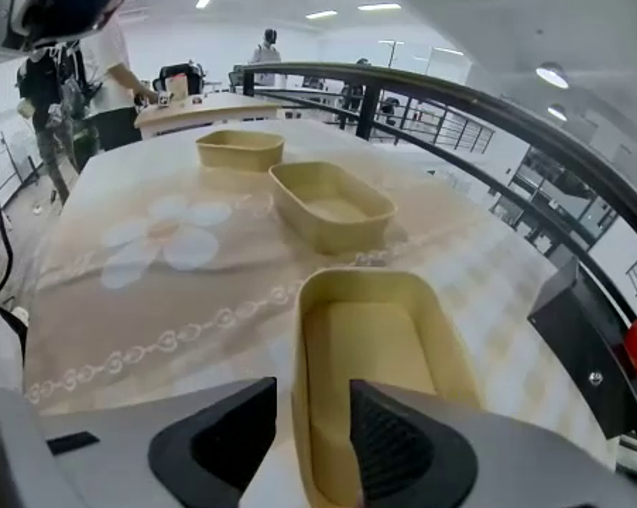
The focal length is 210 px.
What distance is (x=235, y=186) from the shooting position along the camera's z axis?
0.320 meters

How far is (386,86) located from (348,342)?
0.957 metres

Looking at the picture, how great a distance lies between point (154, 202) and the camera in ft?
0.881

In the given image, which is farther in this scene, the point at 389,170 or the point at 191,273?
the point at 389,170

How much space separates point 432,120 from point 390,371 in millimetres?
5606

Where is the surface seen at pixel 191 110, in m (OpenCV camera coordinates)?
(-0.646, -0.759, 0.915)

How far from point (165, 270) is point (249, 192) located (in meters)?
0.172

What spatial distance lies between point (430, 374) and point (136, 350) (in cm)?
23.2

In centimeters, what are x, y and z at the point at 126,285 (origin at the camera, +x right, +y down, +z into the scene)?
(-18.8, 2.7, 16.5)

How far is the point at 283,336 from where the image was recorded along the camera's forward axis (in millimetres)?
160

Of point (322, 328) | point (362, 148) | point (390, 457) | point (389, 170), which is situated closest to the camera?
point (390, 457)

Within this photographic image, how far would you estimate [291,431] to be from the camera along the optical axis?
11.1 cm

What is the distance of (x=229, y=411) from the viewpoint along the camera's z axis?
6.3cm

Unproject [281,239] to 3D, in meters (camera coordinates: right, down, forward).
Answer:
(-0.042, -0.017, 0.244)

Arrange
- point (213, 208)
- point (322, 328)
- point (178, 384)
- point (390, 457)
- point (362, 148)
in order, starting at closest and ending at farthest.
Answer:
point (390, 457), point (178, 384), point (322, 328), point (213, 208), point (362, 148)

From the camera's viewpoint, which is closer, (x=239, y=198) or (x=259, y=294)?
(x=259, y=294)

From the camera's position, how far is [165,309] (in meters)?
0.157

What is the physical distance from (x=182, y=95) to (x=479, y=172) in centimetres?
218.0

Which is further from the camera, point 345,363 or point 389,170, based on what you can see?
point 389,170

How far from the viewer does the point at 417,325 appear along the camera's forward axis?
15.7 centimetres

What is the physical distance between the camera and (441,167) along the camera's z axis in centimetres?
471.9

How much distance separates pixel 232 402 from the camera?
0.069m

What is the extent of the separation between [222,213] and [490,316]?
0.354 m
